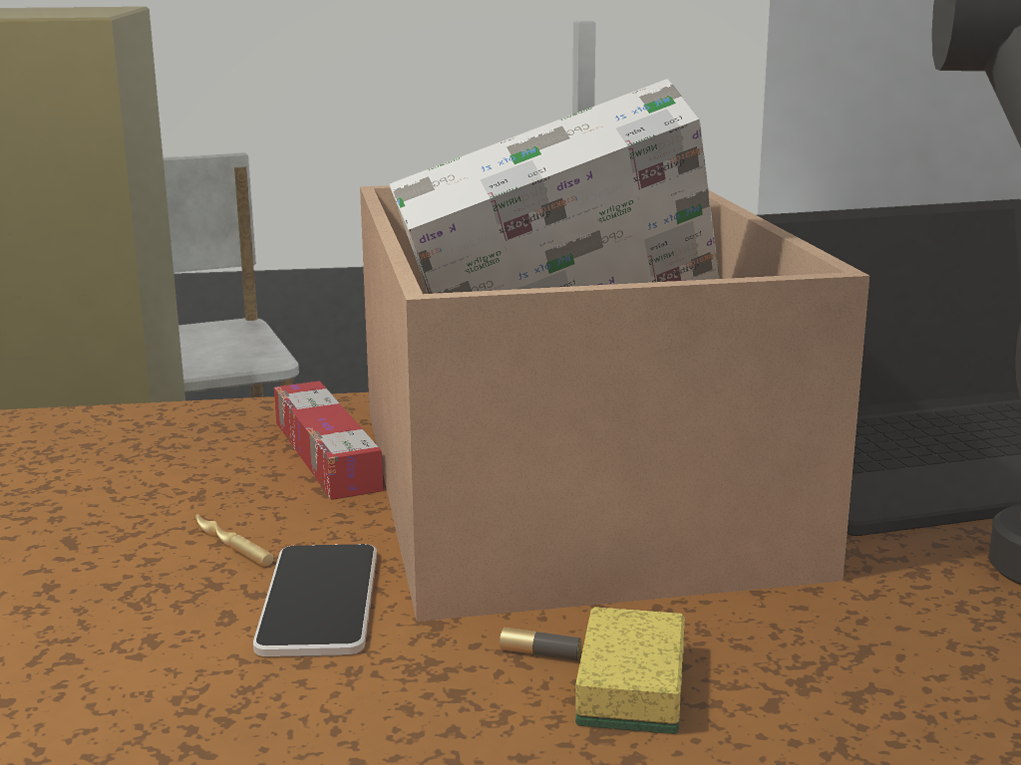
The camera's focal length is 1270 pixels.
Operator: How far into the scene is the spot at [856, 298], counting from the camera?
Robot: 822 mm.
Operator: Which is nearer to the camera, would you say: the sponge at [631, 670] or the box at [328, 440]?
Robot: The sponge.
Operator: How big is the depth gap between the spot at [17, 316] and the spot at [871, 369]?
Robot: 684 mm.
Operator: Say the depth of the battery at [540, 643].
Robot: 790 mm.
